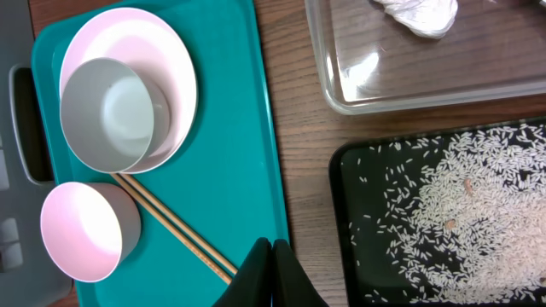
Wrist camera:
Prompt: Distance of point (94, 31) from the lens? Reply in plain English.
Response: The range from the camera to point (94, 31) is 320 millimeters.

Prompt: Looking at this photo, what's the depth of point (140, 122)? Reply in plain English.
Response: In this image, the depth of point (140, 122) is roughly 331 millimeters.

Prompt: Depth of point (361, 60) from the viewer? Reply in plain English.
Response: Point (361, 60) sits 270 millimeters from the camera.

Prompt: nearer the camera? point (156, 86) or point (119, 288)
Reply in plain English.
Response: Between point (119, 288) and point (156, 86), the nearer to the camera turns out to be point (156, 86).

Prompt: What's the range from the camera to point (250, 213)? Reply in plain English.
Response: The distance between the lens and point (250, 213) is 314 millimeters.

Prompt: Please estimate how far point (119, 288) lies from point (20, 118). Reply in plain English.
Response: Point (20, 118) lies at a distance from point (119, 288) of about 255 millimeters.

